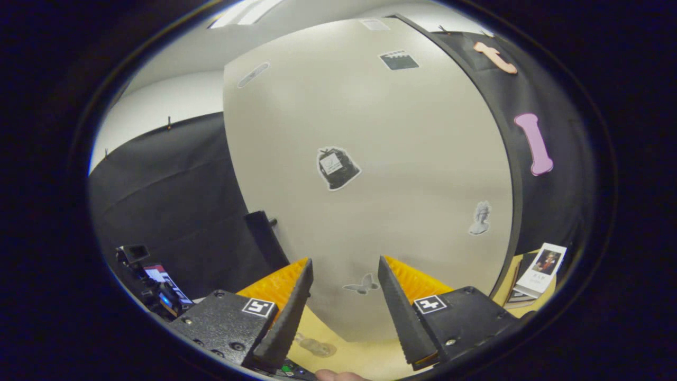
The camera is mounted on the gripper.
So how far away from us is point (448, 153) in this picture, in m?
Approximately 0.105 m.

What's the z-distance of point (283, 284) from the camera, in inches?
Approximately 3.7 in.

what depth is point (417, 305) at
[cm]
Approximately 6.2 cm.

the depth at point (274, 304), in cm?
Approximately 6.5 cm.

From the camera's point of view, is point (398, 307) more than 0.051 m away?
Yep.

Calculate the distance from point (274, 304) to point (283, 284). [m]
Approximately 0.031 m.

